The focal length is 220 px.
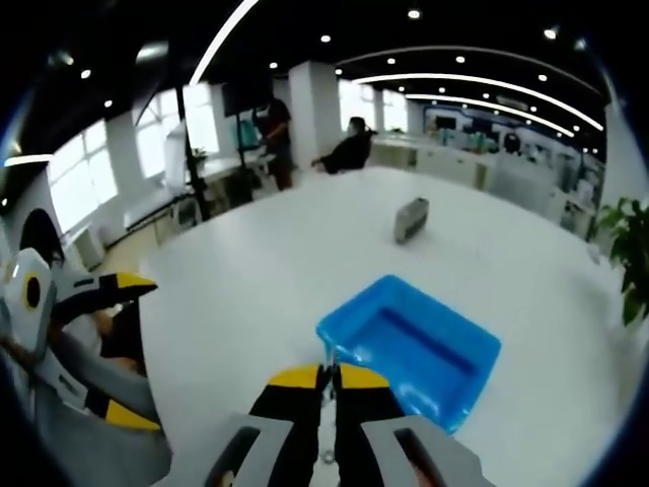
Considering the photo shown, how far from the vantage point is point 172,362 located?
21.9cm

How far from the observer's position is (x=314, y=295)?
32.4 centimetres

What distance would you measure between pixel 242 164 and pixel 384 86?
4781 mm

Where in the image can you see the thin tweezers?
(328,405)

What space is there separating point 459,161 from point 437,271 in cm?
221.8

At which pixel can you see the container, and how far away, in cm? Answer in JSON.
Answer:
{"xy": [412, 349], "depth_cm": 22.6}

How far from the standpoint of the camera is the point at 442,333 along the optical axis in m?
0.22

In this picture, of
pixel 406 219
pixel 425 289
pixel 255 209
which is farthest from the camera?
pixel 255 209

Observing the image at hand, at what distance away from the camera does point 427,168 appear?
7.182 feet

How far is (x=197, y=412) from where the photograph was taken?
0.17 m

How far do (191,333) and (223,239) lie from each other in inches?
11.47

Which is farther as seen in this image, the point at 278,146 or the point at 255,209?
the point at 278,146

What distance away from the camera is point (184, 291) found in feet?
1.13

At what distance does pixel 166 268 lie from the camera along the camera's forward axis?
0.42 m

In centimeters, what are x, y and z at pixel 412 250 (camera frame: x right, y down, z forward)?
(16.8, -1.4, 40.5)

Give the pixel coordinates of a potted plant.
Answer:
(628, 254)

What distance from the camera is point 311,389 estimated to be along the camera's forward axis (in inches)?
2.93

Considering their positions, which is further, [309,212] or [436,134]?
[436,134]

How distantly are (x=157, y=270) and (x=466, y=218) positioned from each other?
83.3cm

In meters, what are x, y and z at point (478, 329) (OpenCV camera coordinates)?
(0.160, 0.077, 0.180)
